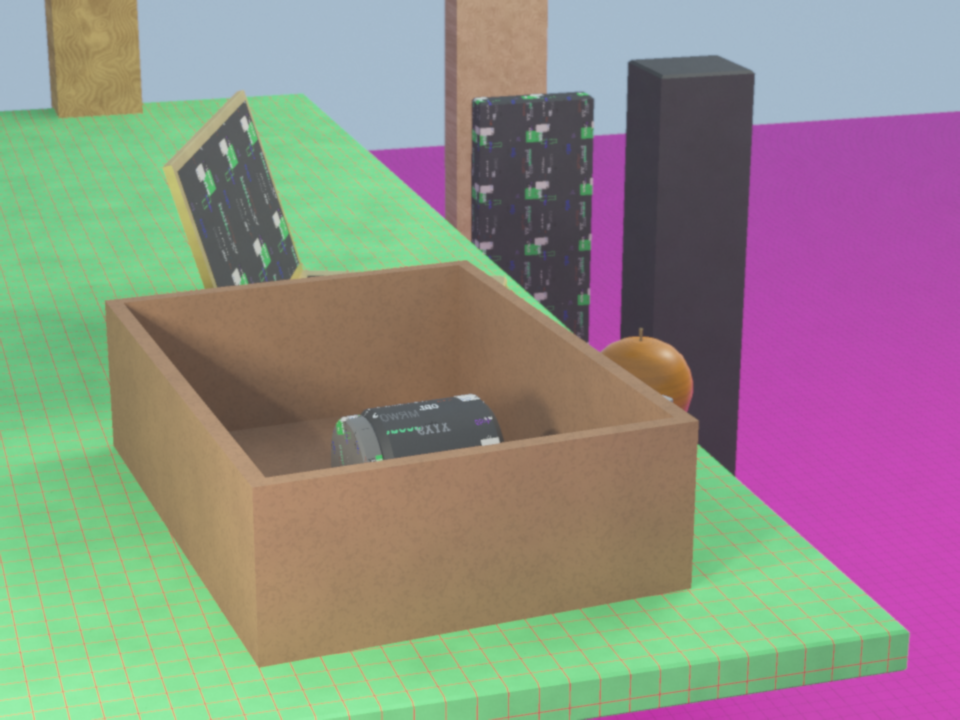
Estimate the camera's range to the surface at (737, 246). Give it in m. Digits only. 2.81
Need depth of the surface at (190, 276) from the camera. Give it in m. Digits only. 2.02
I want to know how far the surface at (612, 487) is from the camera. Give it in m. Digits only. 1.30
